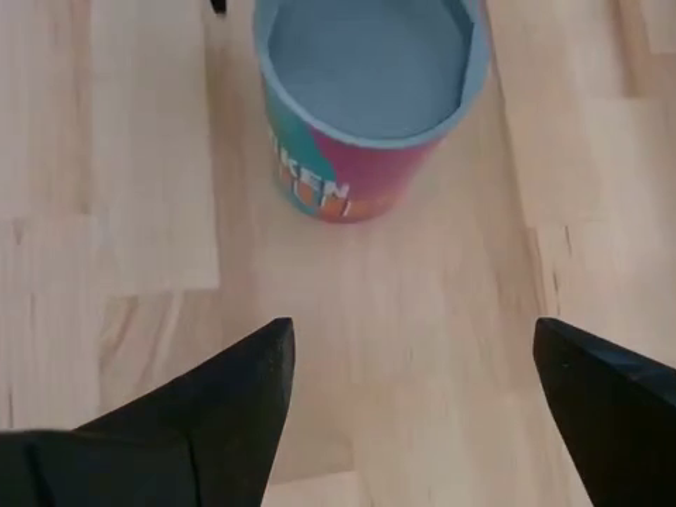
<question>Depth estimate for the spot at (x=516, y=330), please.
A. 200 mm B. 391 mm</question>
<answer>A.</answer>
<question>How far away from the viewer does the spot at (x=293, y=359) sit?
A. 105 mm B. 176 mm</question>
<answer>A.</answer>
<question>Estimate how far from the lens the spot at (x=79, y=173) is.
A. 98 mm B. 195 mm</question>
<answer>B.</answer>
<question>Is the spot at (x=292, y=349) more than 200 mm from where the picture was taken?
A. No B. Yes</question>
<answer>A.</answer>
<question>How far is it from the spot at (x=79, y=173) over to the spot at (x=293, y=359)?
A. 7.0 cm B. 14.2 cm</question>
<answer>B.</answer>
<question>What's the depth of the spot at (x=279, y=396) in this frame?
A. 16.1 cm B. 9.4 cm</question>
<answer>B.</answer>
